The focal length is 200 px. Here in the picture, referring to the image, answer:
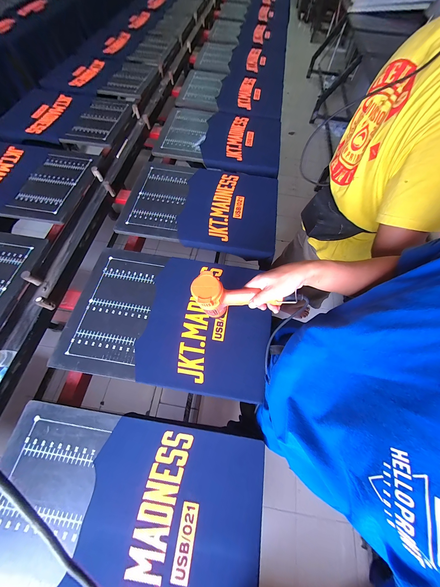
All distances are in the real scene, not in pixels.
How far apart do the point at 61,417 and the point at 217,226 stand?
738 millimetres

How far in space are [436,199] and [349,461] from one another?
1.679 ft

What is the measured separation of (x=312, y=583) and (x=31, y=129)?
276.0 cm

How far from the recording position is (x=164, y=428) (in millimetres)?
483

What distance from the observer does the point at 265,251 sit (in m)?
0.720

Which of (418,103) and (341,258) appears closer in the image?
(418,103)

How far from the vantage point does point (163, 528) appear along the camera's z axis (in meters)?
0.414

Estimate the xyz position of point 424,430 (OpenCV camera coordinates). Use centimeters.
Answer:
(17.6, 11.8, 16.9)

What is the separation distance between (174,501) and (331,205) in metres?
0.922

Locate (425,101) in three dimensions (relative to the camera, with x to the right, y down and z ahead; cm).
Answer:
(39.6, -37.1, 37.8)

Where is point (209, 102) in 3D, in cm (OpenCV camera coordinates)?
(-6.8, -117.4, 120.1)

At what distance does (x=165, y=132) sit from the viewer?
1.054 m

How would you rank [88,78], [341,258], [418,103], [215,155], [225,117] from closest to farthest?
[418,103]
[341,258]
[215,155]
[225,117]
[88,78]

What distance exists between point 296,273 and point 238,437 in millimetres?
416

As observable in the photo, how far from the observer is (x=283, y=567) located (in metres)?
1.002

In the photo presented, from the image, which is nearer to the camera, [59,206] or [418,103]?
[418,103]

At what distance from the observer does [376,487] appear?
18.6cm

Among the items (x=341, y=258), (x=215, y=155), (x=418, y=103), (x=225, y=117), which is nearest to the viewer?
(x=418, y=103)

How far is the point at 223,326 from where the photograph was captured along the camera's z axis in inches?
23.23

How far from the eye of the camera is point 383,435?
0.643ft

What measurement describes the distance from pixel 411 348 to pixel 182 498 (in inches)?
21.36

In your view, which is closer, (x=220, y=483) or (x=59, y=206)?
(x=220, y=483)

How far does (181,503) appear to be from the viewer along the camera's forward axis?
0.432m
